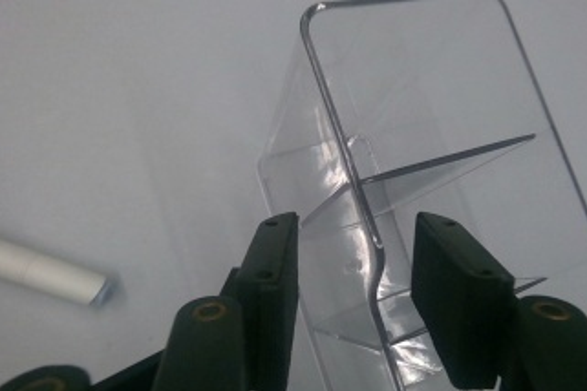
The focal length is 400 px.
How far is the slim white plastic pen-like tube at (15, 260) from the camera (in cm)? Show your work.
Physical span ~ 1.2 cm
Edges: (9, 279), (20, 247)
Span in pixels = sqrt((20 - 9)**2 + (279 - 247)**2) = 34 px
Distance = focal length * physical span / span in pixels = 400 * 1.2 / 34 = 14.1 cm
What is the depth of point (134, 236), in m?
0.169
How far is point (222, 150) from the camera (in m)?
0.186
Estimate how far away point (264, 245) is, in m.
0.086
